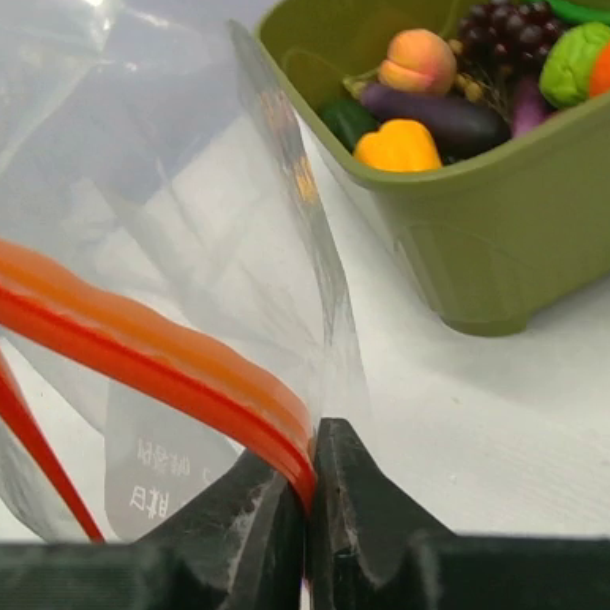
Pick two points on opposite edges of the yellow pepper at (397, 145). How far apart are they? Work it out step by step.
Physical size ≈ 6.4 cm
Edges: (357, 145), (435, 145)
Size in the image = 435 - 357 = 78 px
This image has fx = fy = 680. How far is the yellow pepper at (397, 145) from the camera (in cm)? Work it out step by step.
Distance from the camera = focal length · physical size / size in the image = 680 · 6.4 / 78 = 55.8 cm
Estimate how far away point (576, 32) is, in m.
0.52
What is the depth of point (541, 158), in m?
0.38
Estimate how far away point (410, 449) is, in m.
0.47
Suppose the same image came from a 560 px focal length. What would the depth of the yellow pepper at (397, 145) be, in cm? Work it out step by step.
Distance from the camera = focal length · physical size / size in the image = 560 · 6.4 / 78 = 45.9 cm
